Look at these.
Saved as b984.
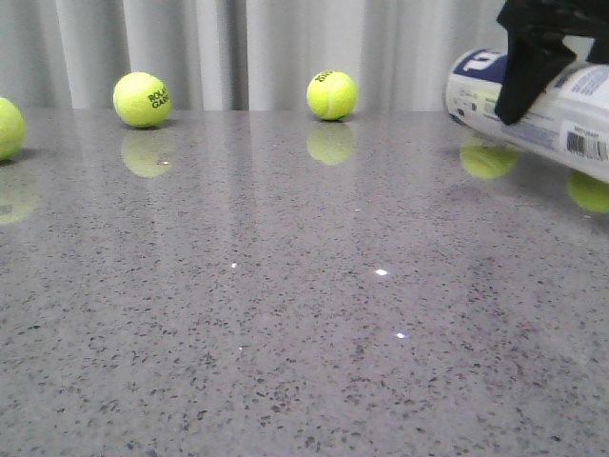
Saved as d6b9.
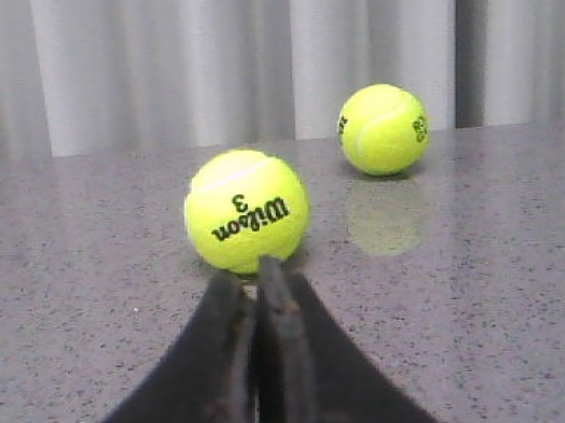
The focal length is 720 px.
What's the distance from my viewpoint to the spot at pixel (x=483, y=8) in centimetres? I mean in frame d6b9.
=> 65.4 cm
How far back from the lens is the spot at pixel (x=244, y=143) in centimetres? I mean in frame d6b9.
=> 68.7 cm
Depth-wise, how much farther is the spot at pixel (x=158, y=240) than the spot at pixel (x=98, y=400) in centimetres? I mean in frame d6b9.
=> 15.6 cm
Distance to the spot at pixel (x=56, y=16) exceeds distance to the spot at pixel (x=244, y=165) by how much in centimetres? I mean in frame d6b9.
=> 23.8 cm
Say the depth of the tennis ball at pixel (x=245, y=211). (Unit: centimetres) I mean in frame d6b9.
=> 37.2 cm
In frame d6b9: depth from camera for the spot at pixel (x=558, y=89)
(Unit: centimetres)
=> 69.1 cm
